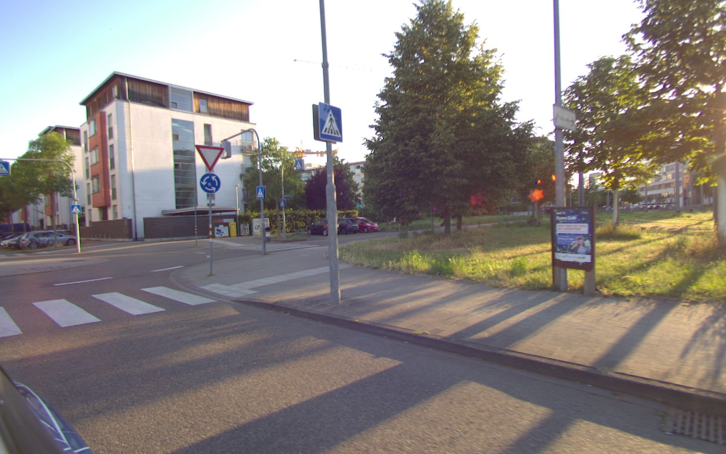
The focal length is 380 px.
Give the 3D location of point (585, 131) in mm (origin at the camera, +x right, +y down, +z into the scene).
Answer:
(10282, -4275, 17942)

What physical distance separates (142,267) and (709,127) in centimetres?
1847

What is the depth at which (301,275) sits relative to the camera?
10588 millimetres

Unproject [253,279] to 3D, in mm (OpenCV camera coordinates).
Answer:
(-2944, 1388, 10327)

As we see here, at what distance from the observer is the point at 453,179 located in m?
15.3

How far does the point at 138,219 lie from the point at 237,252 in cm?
1919

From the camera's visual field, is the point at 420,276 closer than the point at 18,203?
Yes

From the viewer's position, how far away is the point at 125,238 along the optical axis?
33759 millimetres

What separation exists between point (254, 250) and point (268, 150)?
10.4 meters

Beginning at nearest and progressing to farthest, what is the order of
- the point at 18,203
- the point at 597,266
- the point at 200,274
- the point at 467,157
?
the point at 597,266 < the point at 200,274 < the point at 467,157 < the point at 18,203

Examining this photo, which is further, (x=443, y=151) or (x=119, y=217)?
(x=119, y=217)

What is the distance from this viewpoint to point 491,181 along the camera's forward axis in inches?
625

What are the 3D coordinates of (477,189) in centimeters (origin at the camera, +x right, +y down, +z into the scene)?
(488, -154, 1650)

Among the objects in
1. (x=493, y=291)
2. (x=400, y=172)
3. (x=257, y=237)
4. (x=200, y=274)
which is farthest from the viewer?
(x=257, y=237)

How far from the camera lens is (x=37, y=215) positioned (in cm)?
6824

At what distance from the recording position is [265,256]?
1832 centimetres

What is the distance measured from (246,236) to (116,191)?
41.9 ft

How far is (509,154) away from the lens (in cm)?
1490

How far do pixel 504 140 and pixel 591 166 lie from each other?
494 centimetres

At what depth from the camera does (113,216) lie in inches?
1428

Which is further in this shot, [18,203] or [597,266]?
[18,203]

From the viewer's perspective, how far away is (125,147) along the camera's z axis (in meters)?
34.7

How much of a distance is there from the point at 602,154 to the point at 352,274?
1417 centimetres
